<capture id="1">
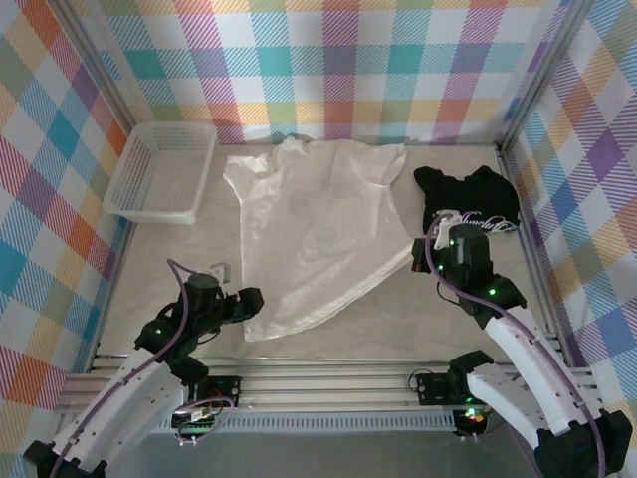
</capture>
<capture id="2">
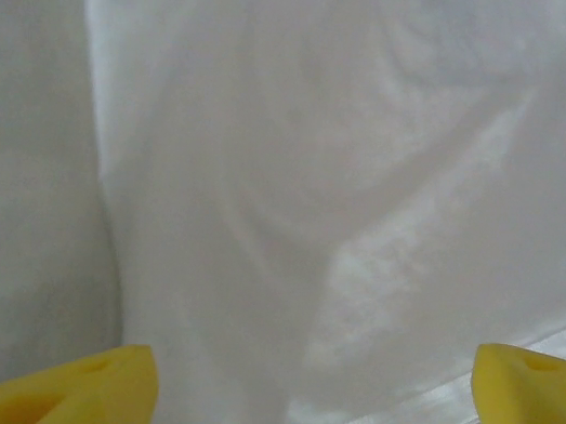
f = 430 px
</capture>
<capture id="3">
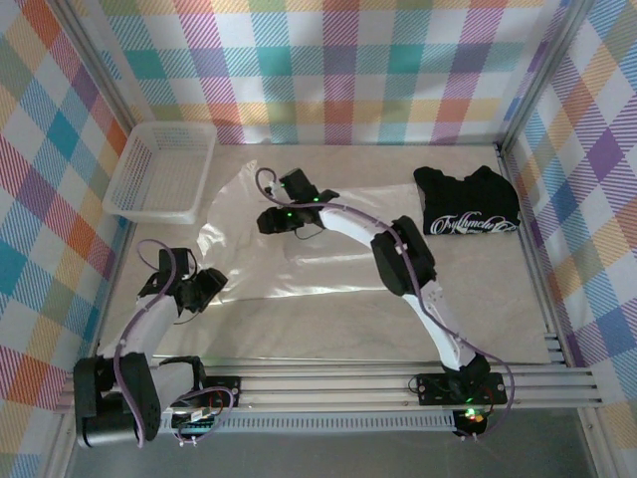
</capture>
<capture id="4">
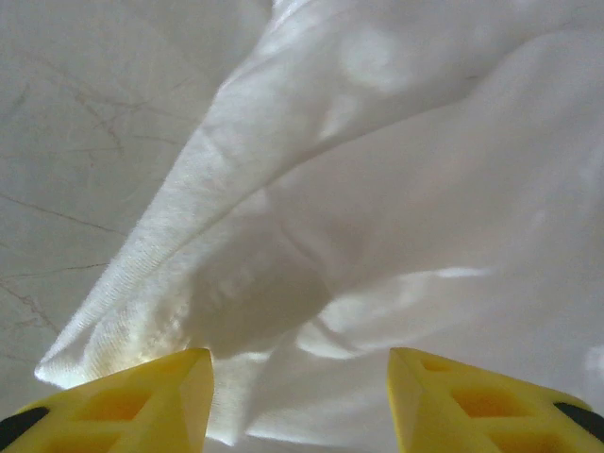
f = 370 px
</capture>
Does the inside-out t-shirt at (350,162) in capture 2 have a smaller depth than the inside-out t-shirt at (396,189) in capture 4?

No.

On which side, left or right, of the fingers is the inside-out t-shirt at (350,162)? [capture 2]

Right.

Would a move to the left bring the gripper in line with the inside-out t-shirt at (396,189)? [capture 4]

No.

